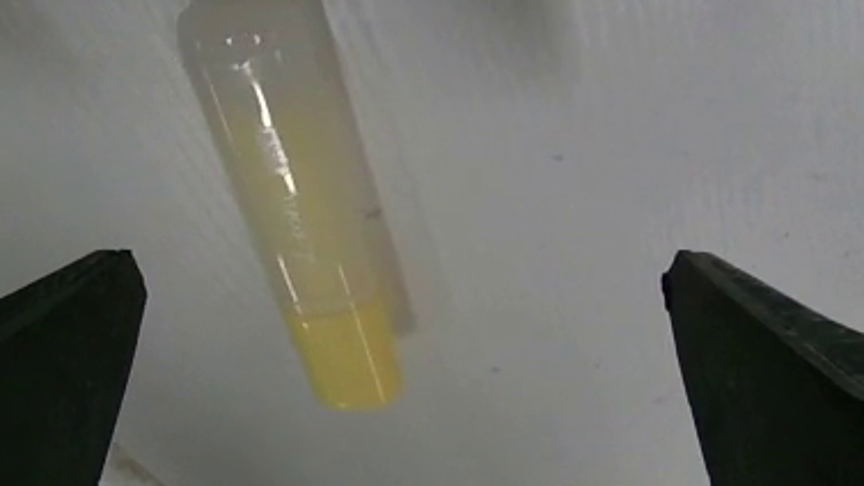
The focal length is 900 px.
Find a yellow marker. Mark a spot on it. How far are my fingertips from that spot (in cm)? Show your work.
Where the fingertips would meet: pixel (402, 269), depth ≈ 14.9 cm
Yellow marker: pixel (255, 42), depth ≈ 17.0 cm
Forward = object depth - fingertip depth = 17.0 - 14.9 = 2.1 cm
Right of the fingertips ≈ -2.9 cm
Down from the fingertips ≈ -4.1 cm
Total distance = √(forward² + right² + down²) = √(2.1² + (-2.9)² + (-4.1)²) = 5.4 cm
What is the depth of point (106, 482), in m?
0.295
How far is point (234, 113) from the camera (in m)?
0.181
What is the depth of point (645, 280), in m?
0.222
